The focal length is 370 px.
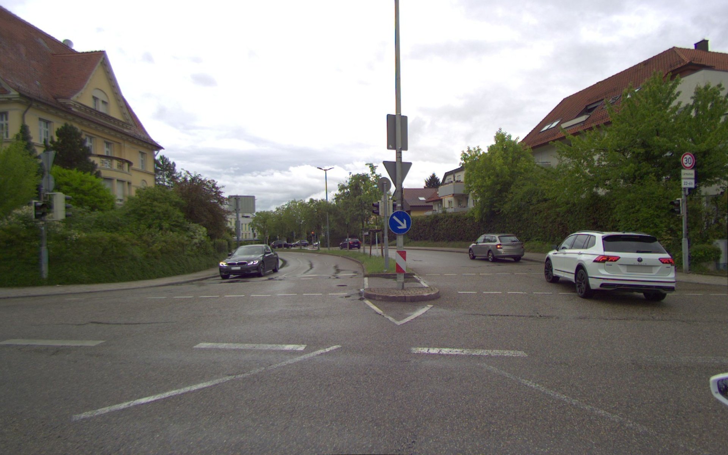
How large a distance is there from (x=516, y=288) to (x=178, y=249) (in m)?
16.4

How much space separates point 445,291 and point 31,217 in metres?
13.6

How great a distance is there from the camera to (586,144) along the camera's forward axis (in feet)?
58.3

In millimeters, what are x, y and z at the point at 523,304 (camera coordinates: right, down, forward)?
(3346, 1521, 7971)

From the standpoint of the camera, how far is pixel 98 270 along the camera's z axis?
1381 centimetres

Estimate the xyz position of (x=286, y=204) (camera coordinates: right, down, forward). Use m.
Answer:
(-10.82, -3.37, 50.44)

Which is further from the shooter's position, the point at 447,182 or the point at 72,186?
the point at 447,182

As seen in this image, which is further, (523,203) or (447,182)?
(447,182)

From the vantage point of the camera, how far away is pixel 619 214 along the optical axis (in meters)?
16.9

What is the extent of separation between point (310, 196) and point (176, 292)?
3438 centimetres

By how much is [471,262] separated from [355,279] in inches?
294

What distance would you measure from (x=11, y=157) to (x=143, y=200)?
20.9ft

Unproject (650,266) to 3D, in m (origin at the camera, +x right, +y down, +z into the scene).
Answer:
(6.31, 0.78, 8.30)

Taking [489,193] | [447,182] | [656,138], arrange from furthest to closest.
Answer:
1. [447,182]
2. [489,193]
3. [656,138]

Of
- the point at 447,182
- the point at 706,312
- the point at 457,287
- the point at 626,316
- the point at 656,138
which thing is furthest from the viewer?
the point at 447,182

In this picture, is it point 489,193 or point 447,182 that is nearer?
point 489,193

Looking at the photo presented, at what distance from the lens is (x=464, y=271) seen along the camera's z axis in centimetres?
1376

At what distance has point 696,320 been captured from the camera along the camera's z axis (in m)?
6.77

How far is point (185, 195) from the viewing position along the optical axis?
23592mm

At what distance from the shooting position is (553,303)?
8.29 metres

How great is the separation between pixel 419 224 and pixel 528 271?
29.7 meters

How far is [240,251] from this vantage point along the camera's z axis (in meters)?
16.2

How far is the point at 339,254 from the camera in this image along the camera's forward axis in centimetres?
2750
